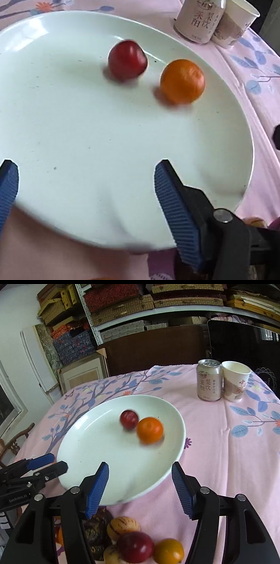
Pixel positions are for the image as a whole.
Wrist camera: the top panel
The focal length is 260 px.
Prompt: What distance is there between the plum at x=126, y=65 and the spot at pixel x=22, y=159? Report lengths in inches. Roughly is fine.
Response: 5 in

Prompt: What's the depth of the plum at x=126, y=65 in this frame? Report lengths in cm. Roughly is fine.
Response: 23 cm

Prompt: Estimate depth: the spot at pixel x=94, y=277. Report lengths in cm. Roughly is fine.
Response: 15 cm

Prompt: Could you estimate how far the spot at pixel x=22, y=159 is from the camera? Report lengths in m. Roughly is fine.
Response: 0.17 m

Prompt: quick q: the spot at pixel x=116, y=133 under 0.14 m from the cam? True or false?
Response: False

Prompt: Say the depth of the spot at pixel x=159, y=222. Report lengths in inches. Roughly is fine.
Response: 7 in

